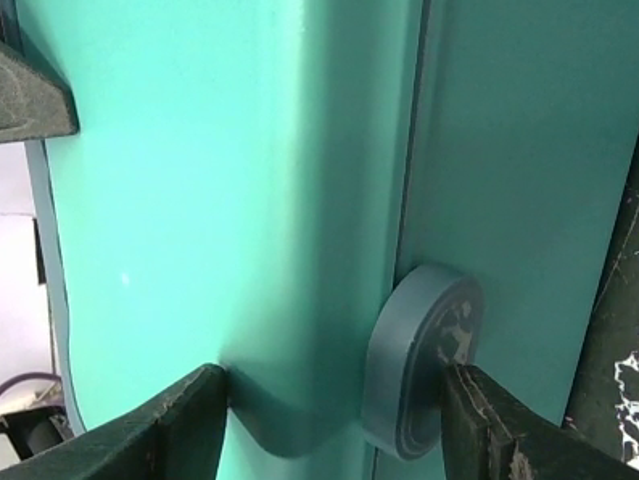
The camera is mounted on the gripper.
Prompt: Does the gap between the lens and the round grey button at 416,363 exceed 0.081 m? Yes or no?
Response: Yes.

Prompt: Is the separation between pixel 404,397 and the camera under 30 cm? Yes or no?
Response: Yes.

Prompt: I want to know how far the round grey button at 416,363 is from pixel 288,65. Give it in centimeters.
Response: Approximately 6.6 cm.

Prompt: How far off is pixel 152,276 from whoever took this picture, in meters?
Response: Approximately 0.167 m.

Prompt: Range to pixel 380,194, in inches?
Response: Approximately 5.0 in.

